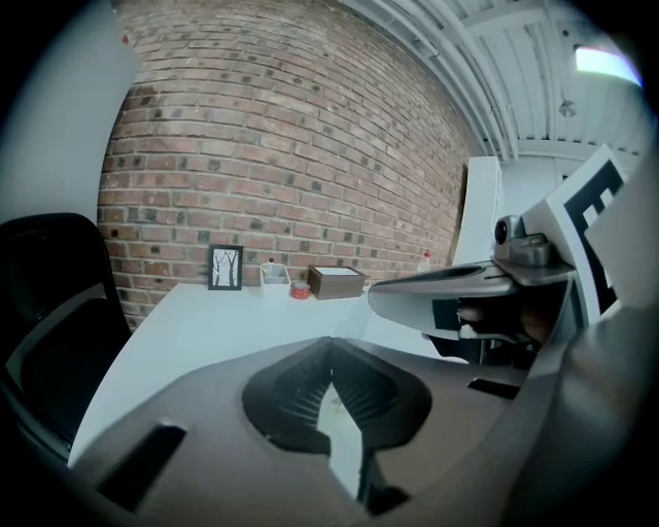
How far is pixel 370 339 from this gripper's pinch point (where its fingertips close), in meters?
0.322

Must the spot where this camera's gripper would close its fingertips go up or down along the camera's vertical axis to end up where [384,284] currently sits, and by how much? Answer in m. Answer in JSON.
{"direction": "up", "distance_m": 0.034}

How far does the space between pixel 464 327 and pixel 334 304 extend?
48.6 cm

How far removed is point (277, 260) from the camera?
564mm

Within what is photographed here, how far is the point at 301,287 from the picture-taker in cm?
52.5

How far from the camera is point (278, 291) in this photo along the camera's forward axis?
466 millimetres

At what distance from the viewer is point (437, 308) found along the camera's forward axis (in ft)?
0.245

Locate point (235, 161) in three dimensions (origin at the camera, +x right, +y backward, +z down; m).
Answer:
(-0.303, -0.404, -0.323)

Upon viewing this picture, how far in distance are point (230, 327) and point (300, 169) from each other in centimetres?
54.0

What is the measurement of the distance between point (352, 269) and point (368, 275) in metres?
0.148

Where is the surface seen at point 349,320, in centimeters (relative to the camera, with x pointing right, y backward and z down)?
(6.0, -44.9, 17.9)

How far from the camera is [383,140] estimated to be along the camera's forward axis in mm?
615

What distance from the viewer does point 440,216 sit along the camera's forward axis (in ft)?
3.220

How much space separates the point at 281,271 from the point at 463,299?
0.557 m

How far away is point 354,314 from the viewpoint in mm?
489

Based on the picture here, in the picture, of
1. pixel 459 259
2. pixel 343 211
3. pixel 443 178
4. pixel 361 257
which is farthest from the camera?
pixel 459 259

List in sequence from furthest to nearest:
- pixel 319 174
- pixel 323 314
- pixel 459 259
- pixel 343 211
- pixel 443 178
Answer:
pixel 459 259
pixel 443 178
pixel 343 211
pixel 319 174
pixel 323 314

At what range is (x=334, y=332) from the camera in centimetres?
38.1

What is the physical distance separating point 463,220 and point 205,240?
1682mm

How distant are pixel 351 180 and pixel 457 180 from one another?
3.727 ft

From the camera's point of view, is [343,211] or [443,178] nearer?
[343,211]

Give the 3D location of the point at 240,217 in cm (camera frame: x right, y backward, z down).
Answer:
(-29.5, -46.5, -14.5)

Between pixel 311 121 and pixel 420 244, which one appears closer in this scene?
pixel 311 121

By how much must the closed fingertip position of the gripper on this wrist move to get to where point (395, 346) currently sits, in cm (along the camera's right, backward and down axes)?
(16.5, -24.8, 16.9)

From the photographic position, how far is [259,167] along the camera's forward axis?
446mm

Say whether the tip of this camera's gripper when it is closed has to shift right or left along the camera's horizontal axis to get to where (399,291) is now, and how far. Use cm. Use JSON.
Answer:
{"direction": "right", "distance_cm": 3.9}

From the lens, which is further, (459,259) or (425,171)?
(459,259)
